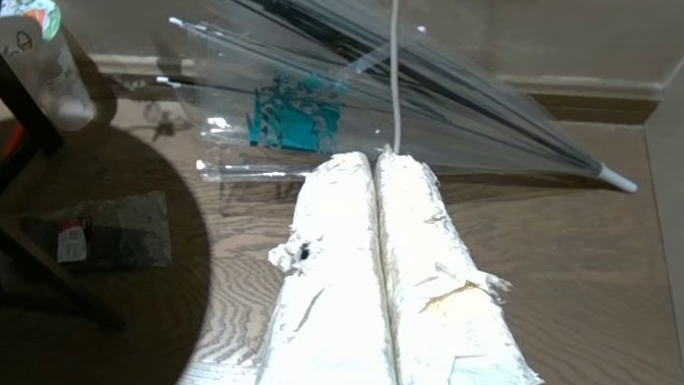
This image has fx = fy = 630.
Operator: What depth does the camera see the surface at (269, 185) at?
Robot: Around 0.830 m.
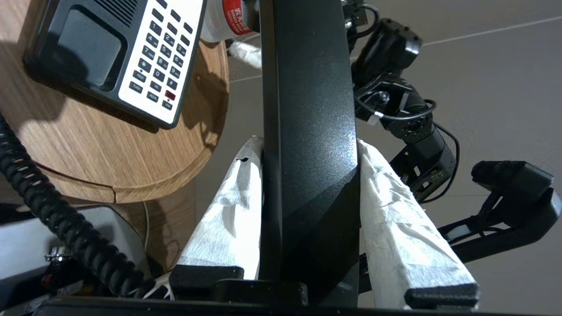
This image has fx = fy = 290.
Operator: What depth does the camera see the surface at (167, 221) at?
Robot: Around 1.123 m.
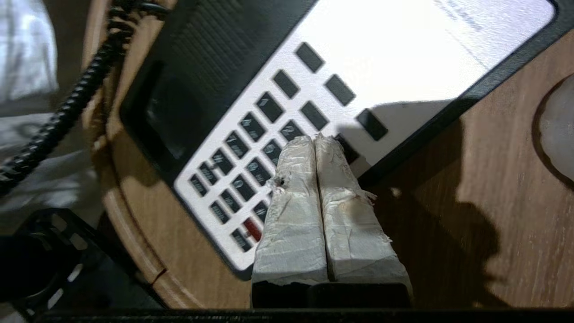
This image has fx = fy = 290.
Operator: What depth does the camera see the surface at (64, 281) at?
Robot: Around 0.406 m.
